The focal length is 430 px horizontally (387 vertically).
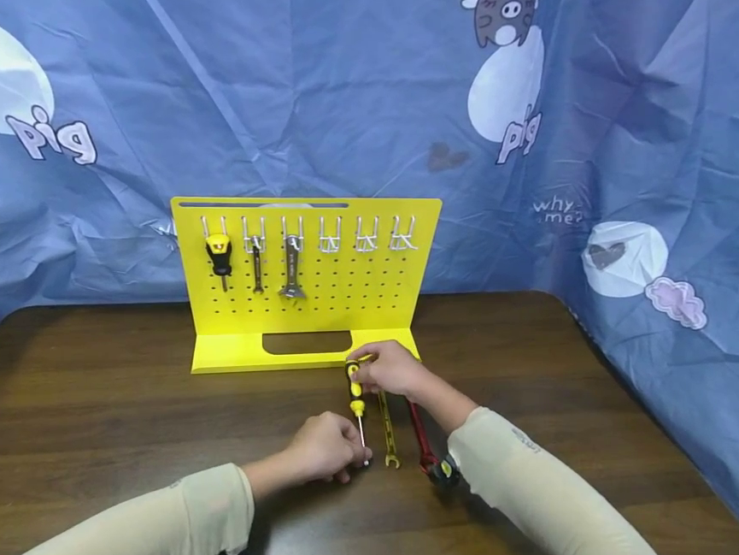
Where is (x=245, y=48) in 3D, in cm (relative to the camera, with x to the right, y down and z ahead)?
(-12.7, -25.8, 43.5)

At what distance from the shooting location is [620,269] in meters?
0.672

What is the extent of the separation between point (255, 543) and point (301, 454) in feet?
0.428

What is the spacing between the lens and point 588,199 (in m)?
0.702

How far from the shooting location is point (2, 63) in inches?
16.68

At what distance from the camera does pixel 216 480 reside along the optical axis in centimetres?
39.6

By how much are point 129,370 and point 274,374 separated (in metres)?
0.215

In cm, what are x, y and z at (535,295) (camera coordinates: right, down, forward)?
(33.9, 4.3, 91.8)

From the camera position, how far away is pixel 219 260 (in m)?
0.559

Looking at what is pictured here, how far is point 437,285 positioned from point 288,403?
0.376m

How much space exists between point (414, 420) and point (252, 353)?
0.859ft

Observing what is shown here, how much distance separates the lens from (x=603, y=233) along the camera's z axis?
26.59 inches

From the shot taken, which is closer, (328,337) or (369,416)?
(369,416)

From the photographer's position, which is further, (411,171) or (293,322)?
(293,322)

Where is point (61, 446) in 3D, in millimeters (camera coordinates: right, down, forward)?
(-387, 235, 503)

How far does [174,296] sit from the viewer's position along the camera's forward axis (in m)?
0.664

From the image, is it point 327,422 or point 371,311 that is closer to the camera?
point 327,422

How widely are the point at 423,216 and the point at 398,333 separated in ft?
0.807

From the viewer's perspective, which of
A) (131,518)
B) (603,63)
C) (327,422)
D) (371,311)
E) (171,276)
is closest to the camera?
(131,518)

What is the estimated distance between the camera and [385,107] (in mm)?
530

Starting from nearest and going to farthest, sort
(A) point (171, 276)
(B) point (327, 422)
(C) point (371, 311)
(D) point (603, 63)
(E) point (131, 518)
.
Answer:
(E) point (131, 518), (B) point (327, 422), (D) point (603, 63), (A) point (171, 276), (C) point (371, 311)

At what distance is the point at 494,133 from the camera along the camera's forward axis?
573 mm

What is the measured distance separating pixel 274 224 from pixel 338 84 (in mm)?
205
